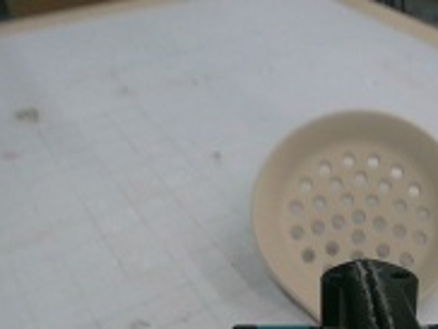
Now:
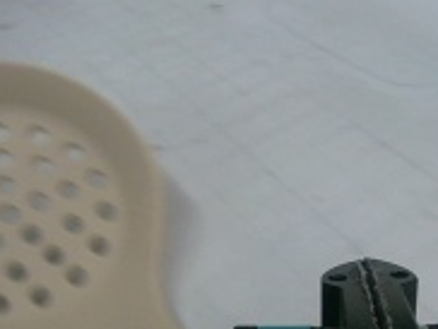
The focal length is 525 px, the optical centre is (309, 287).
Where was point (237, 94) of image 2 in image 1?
[228, 265]
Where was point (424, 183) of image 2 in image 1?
out of view
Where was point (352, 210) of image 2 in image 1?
out of view
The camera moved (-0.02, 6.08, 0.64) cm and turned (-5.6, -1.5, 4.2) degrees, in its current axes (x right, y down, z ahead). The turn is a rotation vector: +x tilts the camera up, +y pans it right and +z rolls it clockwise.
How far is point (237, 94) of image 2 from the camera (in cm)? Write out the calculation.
Same point in image 1: (228, 265)
Lens distortion: small
With the camera's turn undone = (228, 265) rotated by (5.6, 1.5, -4.2) degrees = (238, 219)
Disparity in y = 219 - 94 = 125 px
Pixels from centre = 219 - 287 = -68 px
Depth = (focal length * move down - pixels from centre * move ahead) / disparity = (525 * 6.08 - (-68) * 0.64) / 125 = (3192 - (-43.52)) / 125 = 3235.52 / 125 = 25.9 cm
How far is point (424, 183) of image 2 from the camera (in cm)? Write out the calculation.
Same point in image 1: out of view, so can't triangulate
Depth by eye ≈ 20.6 cm
